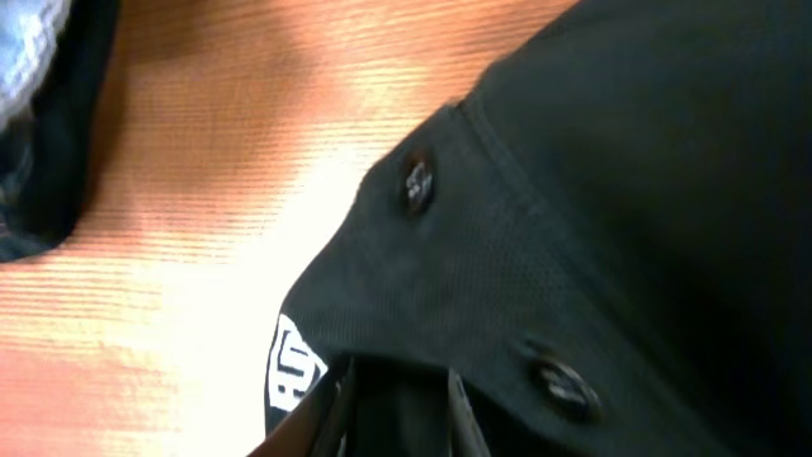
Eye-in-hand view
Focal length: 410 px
From the camera's perspective on the wrist, up or down to point at the dark fabric at x=41, y=215?
Answer: Up
What's the forward offset of the dark fabric at x=41, y=215 from the fingertips along the tool axis? (Unit: m)
Answer: 0.053m
Distance from the end of the fingers to the cloth at x=576, y=227, please. (Unit: m)
Answer: 0.059m
distance camera the white garment at x=29, y=59
(Unit: m)
Answer: 0.097m
so is the white garment at x=29, y=59 left of the tool tip or what
Yes or no?
Answer: Yes
The dark fabric at x=41, y=215 is on the left or the right of the end effector?
Answer: Left
How much higher or lower than the tool line is the white garment at x=29, y=59, as seen by the wrist camera? (Unit: m)
Answer: Up: 0.066m
